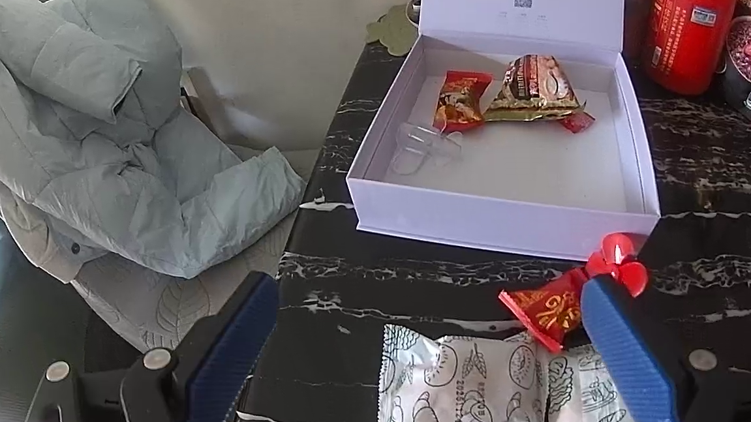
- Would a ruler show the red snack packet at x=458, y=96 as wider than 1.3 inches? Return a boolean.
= True
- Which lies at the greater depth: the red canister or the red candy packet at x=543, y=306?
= red canister
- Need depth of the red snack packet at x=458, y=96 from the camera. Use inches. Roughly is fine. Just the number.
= 15
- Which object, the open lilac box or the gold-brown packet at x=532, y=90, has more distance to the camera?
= gold-brown packet
